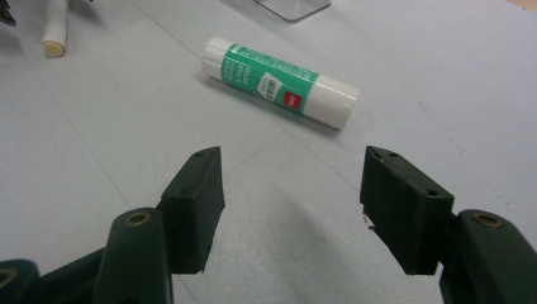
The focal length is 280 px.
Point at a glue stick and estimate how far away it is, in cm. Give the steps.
Pixel: (308, 91)
Edges: (206, 50), (351, 110)
Size in the image = sqrt((351 - 206)^2 + (110 - 50)^2) = 157 px
Actual size: about 9.4 cm
Depth = focal length * actual size / size in the image = 280 * 9.4 / 157 = 16.8 cm
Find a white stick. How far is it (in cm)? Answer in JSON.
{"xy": [55, 34], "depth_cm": 18.8}
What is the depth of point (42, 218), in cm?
12.7
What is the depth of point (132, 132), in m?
0.158
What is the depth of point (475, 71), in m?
0.213
